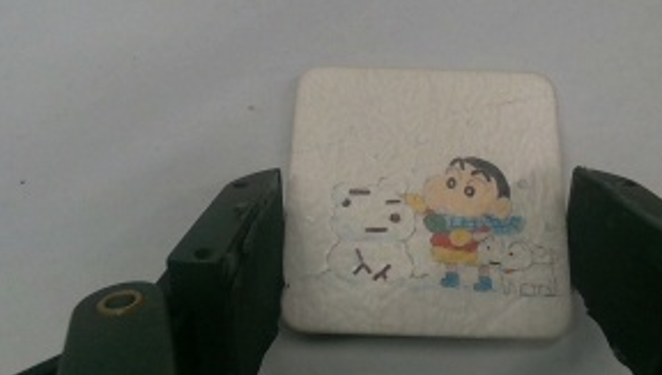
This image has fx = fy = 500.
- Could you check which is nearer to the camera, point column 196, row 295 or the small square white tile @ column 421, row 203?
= point column 196, row 295
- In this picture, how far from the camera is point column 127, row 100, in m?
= 0.123
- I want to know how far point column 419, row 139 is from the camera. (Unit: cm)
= 9.4
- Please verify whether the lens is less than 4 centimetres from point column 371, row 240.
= no
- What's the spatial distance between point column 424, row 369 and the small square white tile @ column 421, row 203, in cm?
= 3.4
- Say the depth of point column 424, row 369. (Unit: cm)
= 9.7
